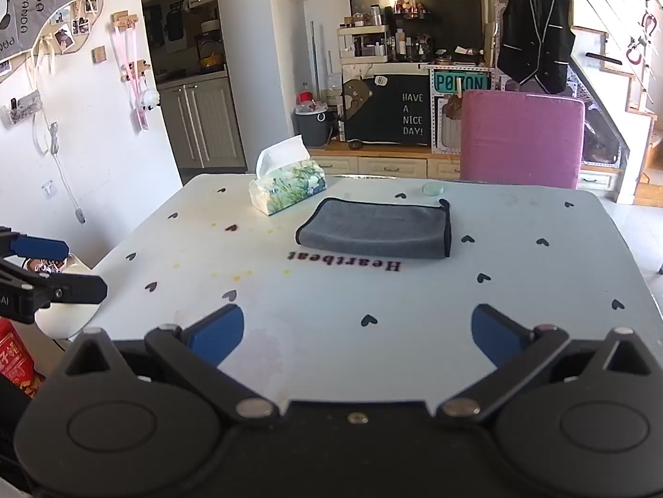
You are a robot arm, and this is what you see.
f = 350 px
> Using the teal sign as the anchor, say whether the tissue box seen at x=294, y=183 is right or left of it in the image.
Left
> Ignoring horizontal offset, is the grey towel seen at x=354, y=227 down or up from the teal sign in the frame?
Down
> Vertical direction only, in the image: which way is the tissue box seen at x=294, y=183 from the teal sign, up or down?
Down
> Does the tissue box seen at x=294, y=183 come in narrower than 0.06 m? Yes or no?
No
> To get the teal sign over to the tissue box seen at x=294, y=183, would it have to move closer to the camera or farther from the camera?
Closer
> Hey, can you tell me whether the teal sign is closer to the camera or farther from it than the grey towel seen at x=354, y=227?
Farther
